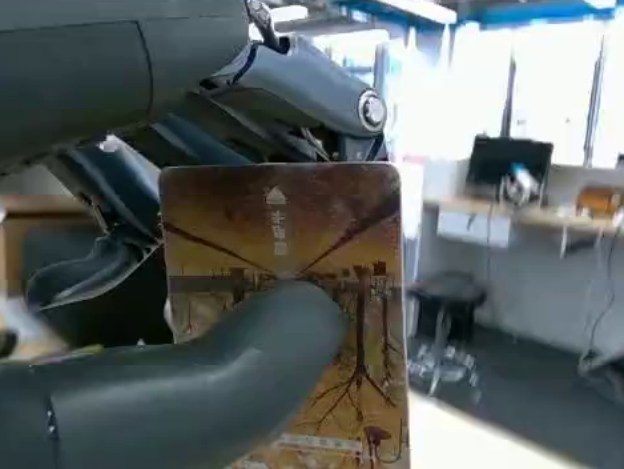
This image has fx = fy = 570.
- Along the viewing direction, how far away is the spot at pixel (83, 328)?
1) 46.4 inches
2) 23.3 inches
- 2
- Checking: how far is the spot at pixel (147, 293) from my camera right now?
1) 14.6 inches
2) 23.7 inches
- 2
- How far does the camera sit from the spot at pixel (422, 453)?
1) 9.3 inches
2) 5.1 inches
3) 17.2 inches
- 3
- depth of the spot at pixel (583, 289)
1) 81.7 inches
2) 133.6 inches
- 1
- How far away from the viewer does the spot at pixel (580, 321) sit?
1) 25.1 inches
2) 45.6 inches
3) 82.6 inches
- 3
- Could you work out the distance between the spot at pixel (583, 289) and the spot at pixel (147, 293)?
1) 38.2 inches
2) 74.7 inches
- 2
